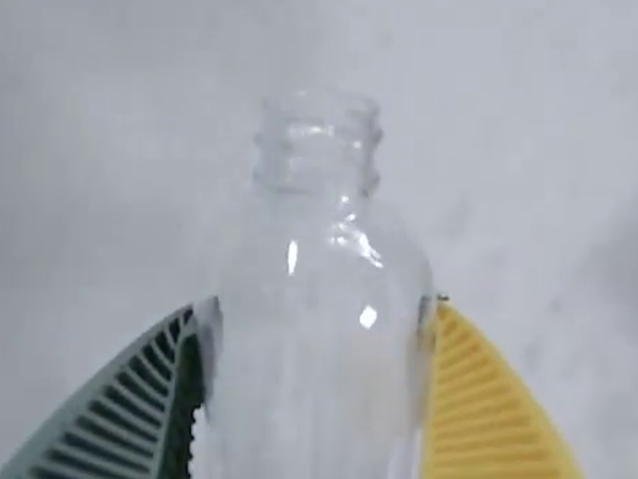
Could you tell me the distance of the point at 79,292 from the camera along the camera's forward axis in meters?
0.195

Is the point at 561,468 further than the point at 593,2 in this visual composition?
No

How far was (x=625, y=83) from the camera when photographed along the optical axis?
20.6 cm

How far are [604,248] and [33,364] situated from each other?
19.3 centimetres

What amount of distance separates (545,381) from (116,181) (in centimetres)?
15.9

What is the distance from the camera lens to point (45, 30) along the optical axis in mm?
182

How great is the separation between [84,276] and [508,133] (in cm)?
14.5

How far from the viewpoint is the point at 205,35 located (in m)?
0.189

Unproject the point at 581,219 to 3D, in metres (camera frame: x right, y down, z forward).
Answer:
(0.087, -0.007, 0.210)

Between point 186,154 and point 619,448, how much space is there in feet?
0.591

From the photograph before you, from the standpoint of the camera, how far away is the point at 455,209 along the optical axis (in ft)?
0.675

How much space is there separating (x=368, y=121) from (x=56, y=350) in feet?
0.413

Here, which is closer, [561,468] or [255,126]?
[561,468]

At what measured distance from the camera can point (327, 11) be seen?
192mm

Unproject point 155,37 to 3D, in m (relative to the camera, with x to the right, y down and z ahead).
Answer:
(-0.051, -0.063, 0.187)

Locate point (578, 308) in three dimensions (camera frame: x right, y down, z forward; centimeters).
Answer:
(8.8, 2.3, 21.4)

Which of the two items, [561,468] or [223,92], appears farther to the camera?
[223,92]

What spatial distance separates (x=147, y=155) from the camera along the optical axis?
19.2 centimetres

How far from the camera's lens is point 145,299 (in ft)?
0.648

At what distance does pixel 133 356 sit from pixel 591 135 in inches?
6.55

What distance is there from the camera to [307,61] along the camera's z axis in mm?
194
